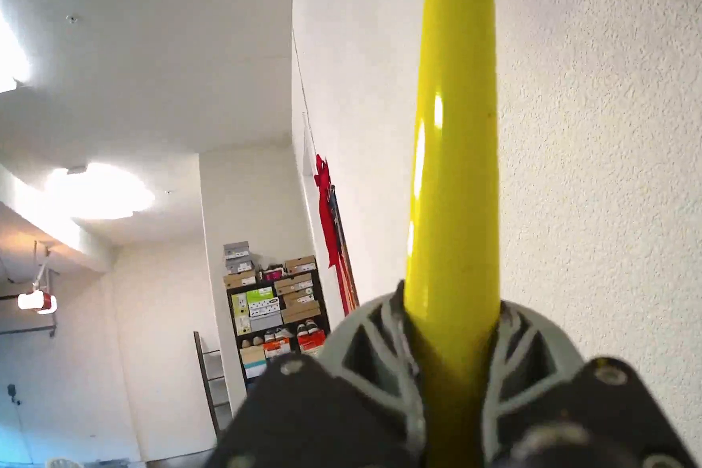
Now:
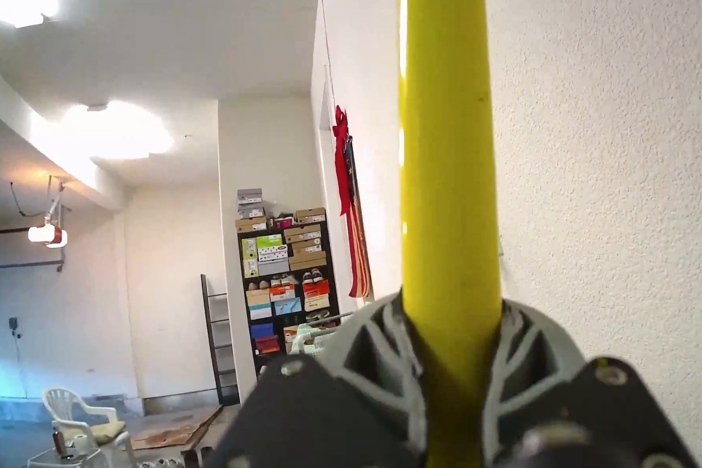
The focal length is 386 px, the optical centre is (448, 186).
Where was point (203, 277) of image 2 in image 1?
[197, 334]
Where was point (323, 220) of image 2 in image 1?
[313, 268]
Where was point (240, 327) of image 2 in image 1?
[237, 385]
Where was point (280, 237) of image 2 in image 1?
[270, 290]
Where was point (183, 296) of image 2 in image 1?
[177, 355]
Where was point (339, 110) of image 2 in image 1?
[319, 159]
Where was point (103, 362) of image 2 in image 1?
[103, 427]
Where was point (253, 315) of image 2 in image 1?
[248, 373]
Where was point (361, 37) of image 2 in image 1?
[334, 87]
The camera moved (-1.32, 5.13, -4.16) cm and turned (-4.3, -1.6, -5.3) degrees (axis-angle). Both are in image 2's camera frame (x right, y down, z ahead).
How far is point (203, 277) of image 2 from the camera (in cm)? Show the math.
Match in image 1: (197, 334)
Lens distortion: too large to triangulate
Depth by eye ≈ 507.9 cm
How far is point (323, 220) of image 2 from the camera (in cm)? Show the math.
Match in image 1: (313, 268)
Lens distortion: small
With the camera's turn undone = (313, 268) rotated by (4.3, 1.6, 5.3) degrees = (321, 226)
Disparity in y = 226 - 220 = 6 px, too small to triangulate
Depth by eye ≈ 339.5 cm
